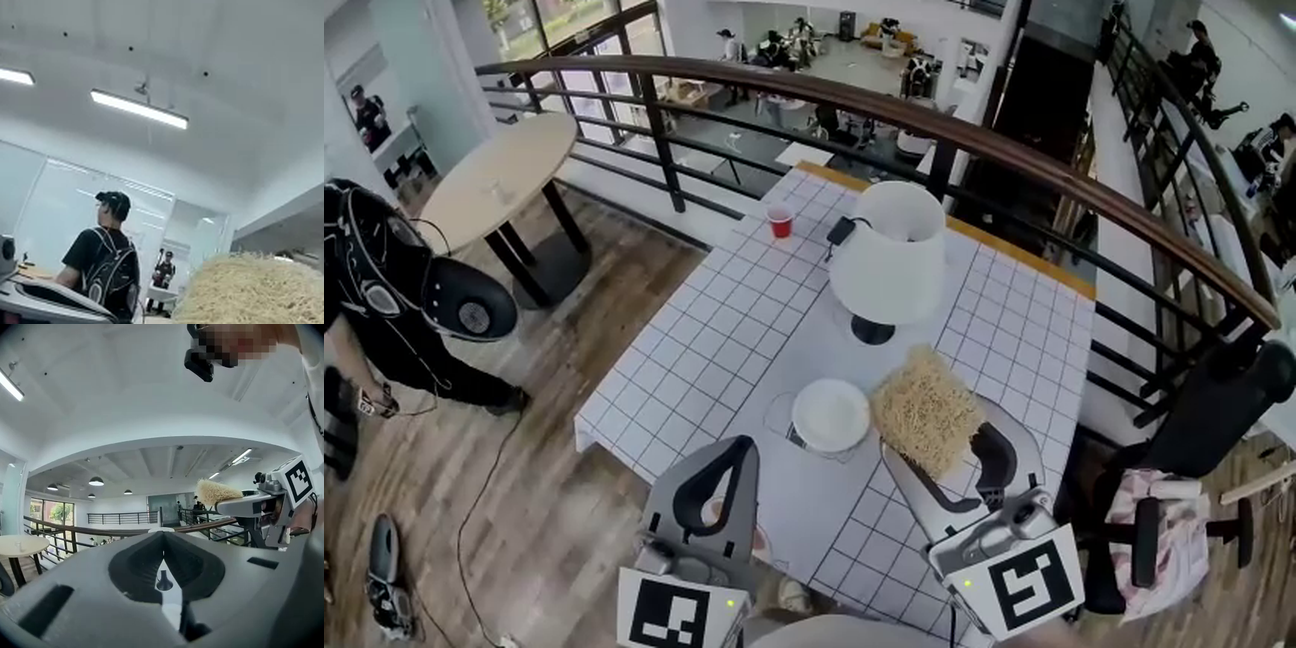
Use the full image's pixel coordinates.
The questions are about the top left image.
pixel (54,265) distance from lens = 3.4 m.
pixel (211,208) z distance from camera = 3.5 m.
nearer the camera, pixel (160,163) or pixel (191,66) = Pixel (191,66).
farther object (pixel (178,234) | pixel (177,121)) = Pixel (178,234).
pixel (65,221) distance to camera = 3.7 m.
